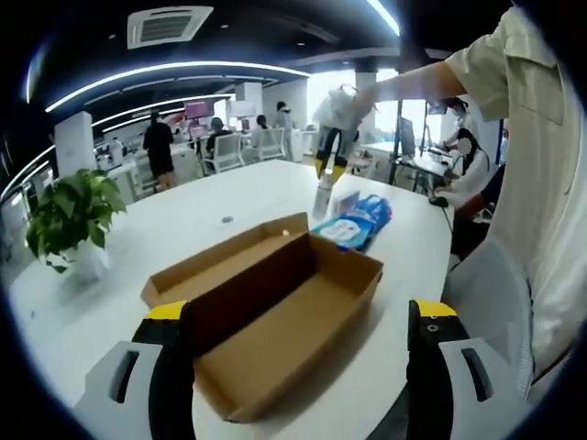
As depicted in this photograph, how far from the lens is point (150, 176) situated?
223.4 cm

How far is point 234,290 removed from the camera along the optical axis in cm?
25.8

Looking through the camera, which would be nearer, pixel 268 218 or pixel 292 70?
pixel 268 218

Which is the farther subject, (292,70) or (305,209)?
(292,70)

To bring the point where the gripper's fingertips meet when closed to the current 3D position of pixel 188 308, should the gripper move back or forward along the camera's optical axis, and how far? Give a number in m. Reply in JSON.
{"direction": "back", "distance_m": 0.034}

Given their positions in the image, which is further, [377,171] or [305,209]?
[377,171]

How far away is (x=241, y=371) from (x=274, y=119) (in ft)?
12.750

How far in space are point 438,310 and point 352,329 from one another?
222 mm

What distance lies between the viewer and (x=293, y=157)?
4.067 m

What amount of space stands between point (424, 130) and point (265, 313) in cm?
209.1

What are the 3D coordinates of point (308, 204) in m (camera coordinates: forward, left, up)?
(0.671, -0.027, 0.047)

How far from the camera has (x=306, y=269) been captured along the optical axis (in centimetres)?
37.3

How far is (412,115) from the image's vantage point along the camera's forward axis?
3390 millimetres

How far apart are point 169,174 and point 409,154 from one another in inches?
113.23

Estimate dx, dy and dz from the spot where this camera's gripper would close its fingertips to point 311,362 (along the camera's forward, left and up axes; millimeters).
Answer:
(48, -14, -110)

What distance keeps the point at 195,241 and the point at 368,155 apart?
3.082 metres

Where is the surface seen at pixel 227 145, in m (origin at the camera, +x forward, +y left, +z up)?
(2.429, 1.027, 1.018)

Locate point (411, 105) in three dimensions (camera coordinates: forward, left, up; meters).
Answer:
(3.325, -2.514, 2.554)

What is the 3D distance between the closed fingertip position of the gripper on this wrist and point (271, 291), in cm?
21.3

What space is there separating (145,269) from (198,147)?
3148mm

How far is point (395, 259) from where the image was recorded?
1.332ft

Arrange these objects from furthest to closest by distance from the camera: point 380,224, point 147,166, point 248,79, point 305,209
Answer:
point 248,79 > point 147,166 > point 305,209 > point 380,224

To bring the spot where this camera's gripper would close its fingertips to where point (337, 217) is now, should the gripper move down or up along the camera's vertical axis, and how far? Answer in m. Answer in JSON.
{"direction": "up", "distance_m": 0.052}

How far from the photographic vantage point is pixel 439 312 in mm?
78

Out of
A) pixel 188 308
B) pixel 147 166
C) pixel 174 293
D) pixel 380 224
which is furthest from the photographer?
pixel 147 166

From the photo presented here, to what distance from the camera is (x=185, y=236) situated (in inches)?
19.55

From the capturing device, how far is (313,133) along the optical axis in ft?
15.019
